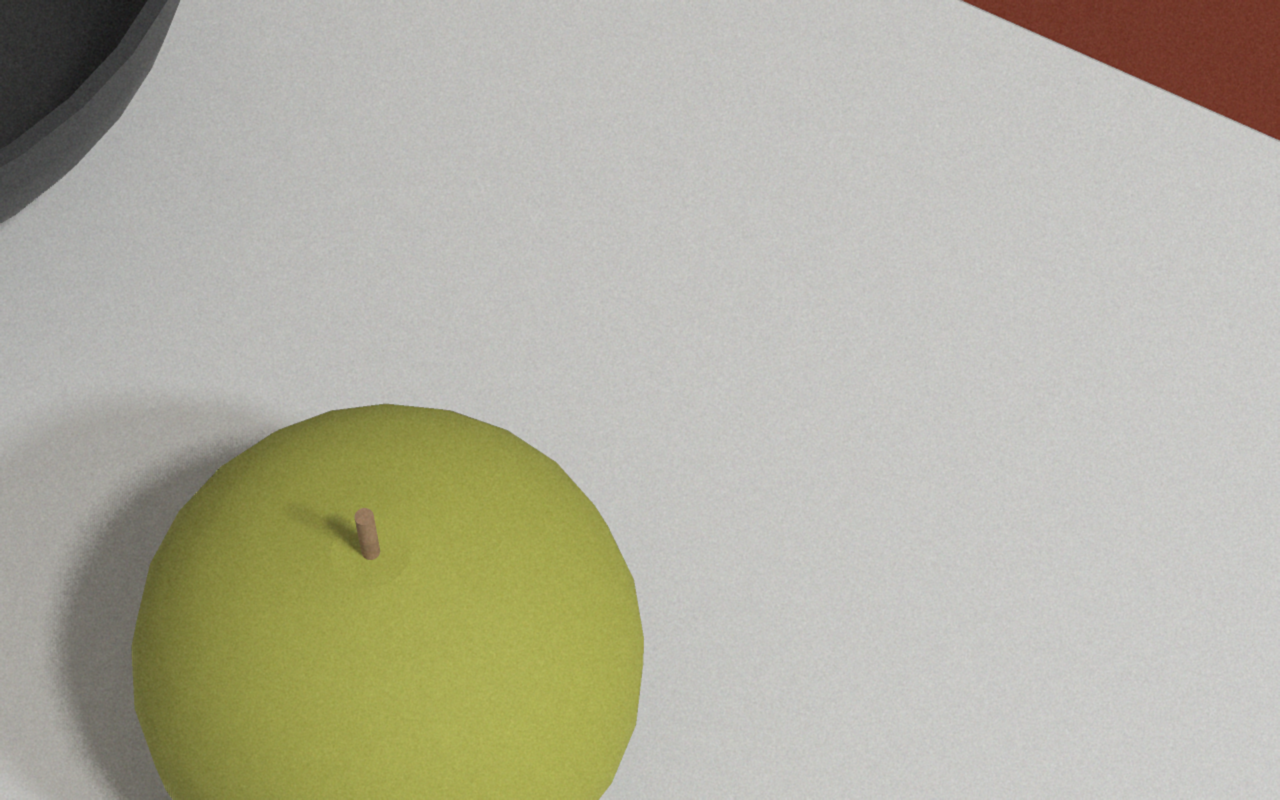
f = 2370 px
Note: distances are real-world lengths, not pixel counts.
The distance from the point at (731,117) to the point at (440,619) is 15 centimeters.
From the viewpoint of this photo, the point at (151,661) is 32 centimeters away.
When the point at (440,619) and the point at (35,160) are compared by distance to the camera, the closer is the point at (440,619).
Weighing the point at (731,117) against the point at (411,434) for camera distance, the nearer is the point at (411,434).
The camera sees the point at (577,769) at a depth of 32 centimeters.
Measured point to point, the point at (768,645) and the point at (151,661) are 11 centimeters apart.
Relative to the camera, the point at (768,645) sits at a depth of 38 centimeters.
